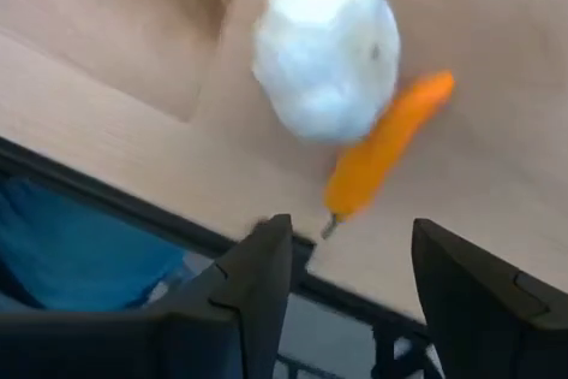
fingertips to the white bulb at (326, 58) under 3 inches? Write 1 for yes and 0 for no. 1
